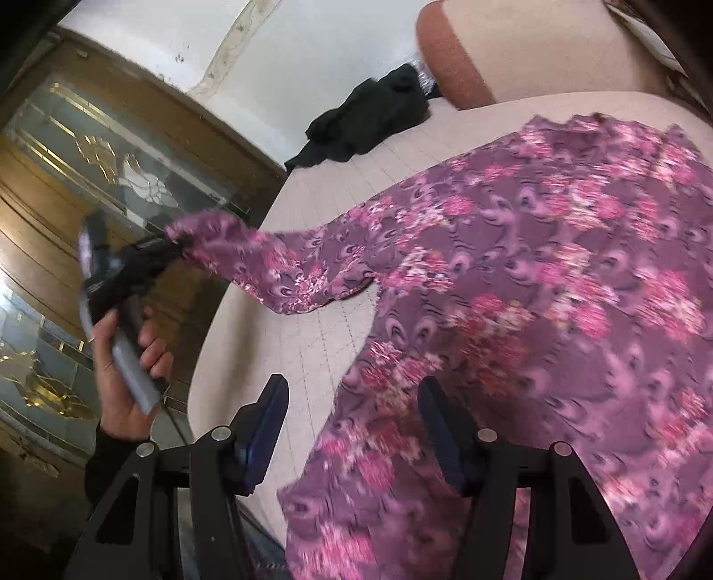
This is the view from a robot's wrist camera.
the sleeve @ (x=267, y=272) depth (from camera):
354 mm
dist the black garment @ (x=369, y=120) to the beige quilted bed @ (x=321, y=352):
425 mm
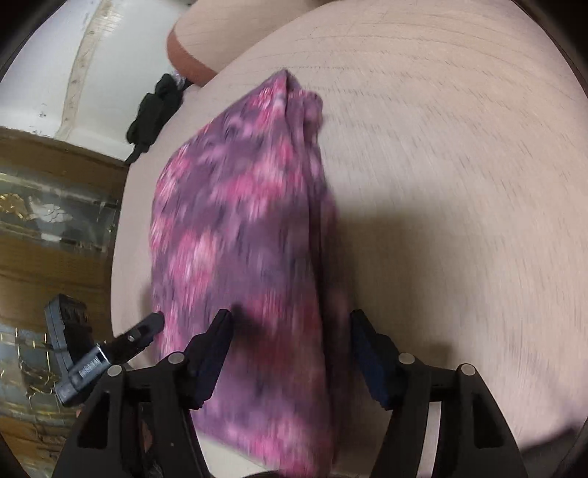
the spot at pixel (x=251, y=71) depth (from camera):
274 mm
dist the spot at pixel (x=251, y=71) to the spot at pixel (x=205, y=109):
123 mm
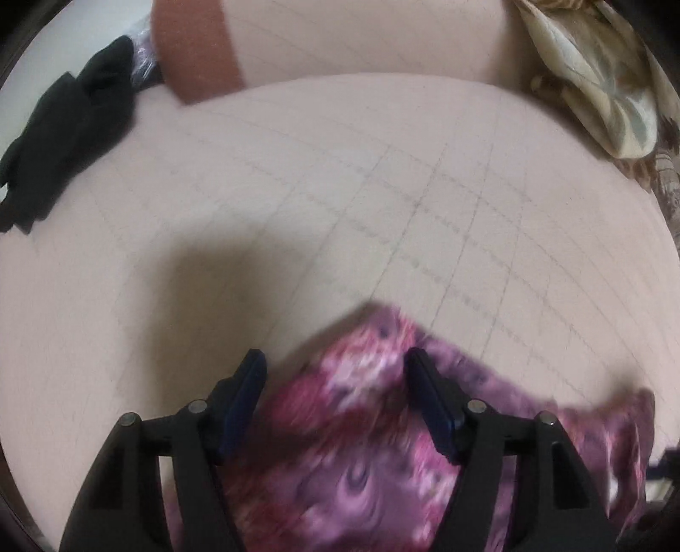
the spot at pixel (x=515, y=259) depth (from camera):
154 mm
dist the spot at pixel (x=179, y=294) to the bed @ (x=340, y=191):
128 mm
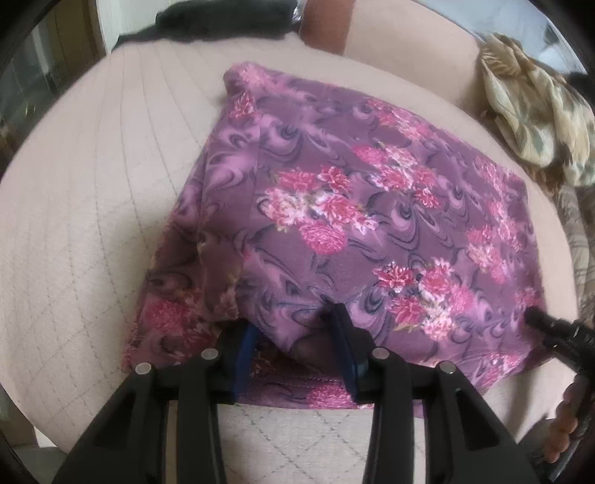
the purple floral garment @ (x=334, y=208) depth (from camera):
134 mm
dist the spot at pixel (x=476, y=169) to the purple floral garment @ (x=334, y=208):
203 mm
